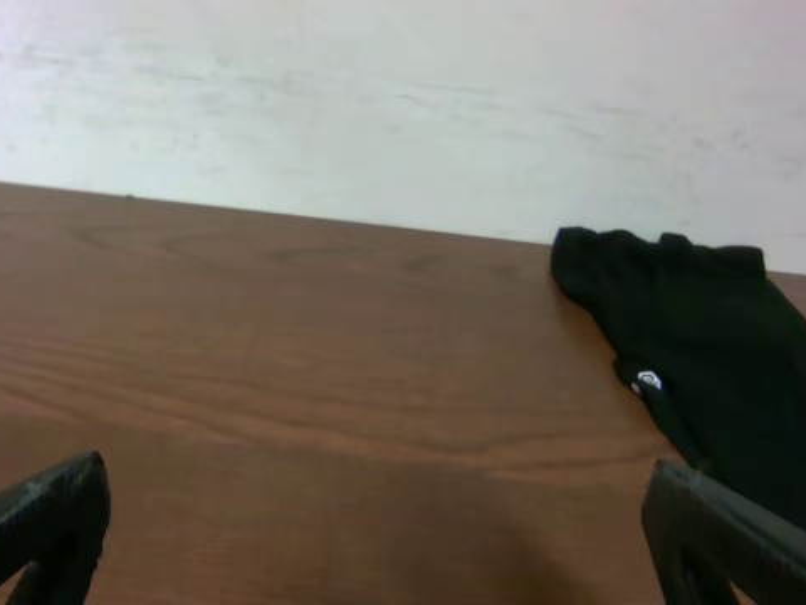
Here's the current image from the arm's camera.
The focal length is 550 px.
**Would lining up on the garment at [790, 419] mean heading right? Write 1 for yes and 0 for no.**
1

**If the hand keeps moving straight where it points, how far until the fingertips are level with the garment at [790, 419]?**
232 mm

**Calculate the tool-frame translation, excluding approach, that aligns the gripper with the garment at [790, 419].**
right 281 mm and down 156 mm

